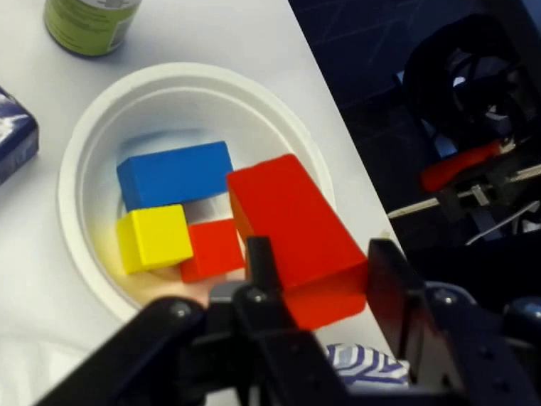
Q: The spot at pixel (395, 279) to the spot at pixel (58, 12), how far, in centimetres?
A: ~24.1 centimeters.
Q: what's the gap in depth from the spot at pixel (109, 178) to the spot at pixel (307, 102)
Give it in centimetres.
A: ~10.3 centimeters.
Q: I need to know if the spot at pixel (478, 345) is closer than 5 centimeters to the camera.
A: No.
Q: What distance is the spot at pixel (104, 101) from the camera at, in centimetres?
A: ~25.9 centimeters.
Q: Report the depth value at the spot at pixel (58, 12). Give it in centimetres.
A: ~28.3 centimeters.
